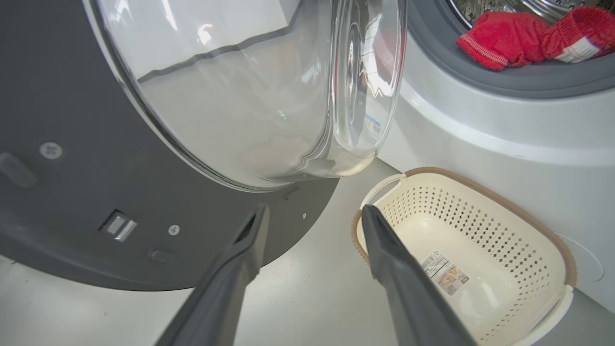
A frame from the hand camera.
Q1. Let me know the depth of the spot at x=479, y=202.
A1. 39.2 cm

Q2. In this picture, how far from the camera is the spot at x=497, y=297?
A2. 40.2 cm

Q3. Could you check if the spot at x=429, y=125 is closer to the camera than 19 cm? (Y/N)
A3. N

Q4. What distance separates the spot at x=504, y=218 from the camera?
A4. 36.5 cm

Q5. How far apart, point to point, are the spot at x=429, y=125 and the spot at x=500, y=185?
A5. 14.2 cm

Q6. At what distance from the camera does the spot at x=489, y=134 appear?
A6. 32.9 cm

